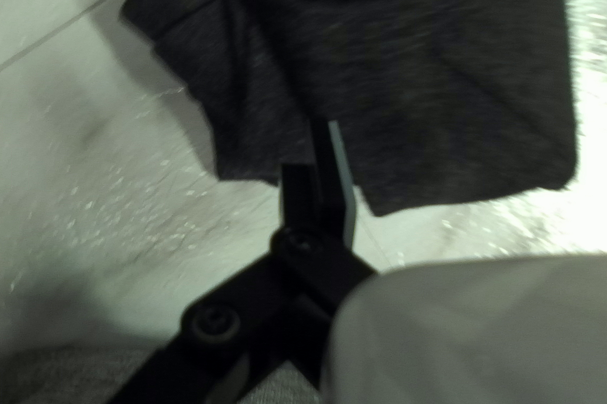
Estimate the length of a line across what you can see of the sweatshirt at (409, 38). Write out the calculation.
Actual size ≈ 18.4 cm
Endpoints: (146, 38), (568, 38)
Size in the image = 568 − 146 = 422 px
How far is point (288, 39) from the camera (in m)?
0.22
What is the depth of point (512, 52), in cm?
22.5
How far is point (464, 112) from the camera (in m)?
0.22
